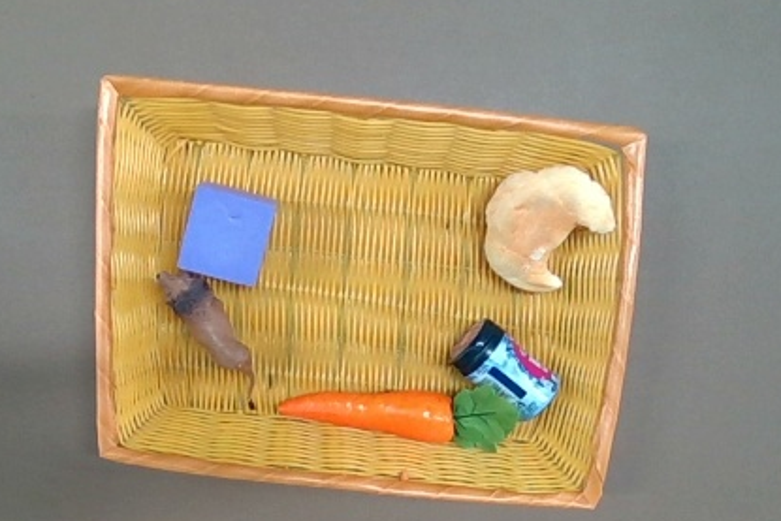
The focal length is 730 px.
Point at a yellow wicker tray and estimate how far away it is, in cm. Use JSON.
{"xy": [375, 281], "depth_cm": 59.4}
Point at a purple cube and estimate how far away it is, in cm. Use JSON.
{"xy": [228, 230], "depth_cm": 52.7}
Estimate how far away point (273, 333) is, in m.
0.60
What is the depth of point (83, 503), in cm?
63.3
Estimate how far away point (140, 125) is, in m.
0.53
